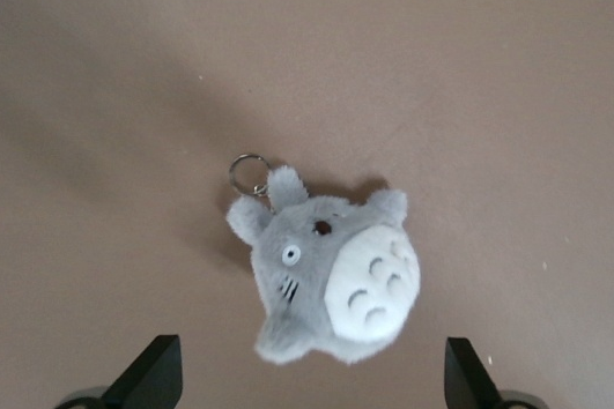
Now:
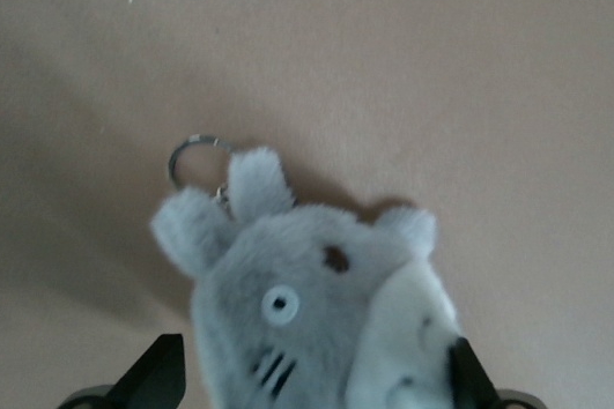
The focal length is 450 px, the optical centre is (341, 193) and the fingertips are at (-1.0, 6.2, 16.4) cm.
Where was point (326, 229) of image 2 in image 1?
[321, 211]
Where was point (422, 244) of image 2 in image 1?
[396, 213]
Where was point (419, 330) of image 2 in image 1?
[370, 263]
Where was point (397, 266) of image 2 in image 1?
[361, 229]
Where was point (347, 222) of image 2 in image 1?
[340, 204]
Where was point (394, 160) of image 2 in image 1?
[372, 160]
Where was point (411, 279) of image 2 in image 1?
[368, 235]
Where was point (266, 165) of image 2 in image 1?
[287, 176]
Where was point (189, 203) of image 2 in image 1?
[243, 205]
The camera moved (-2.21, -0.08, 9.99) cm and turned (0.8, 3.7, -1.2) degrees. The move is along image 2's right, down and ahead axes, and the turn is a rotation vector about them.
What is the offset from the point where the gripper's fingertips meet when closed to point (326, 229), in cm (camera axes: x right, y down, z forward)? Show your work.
In image 1: (321, 211)
Lens distortion: small
With the camera's turn undone = (321, 211) rotated by (-0.8, -3.7, 1.2) degrees = (291, 217)
Shift in x = 291 - 326 = -35 px
Pixels from centre = 291 - 341 = -50 px
Depth = (focal length * move right - pixels from centre * move ahead) / shift = (450 * (-2.21) - (-50) * 9.99) / (-35) = (-994.5 - (-499.5)) / (-35) = -495 / (-35) = 14.1 cm
Right of the camera = (x - centre x) * depth / focal length = (326 - 341) * 14.1 / 450 = -0.5 cm
Down from the camera = (y - centre y) * depth / focal length = (229 - 193) * 14.1 / 450 = 1.1 cm
Offset = (right, down, depth) - fingertips = (-0.5, 1.1, 14.1) - (-1.0, 6.2, 16.4) = (0.5, -5.1, -2.3) cm
If I closed now, would that point be between the fingertips? no
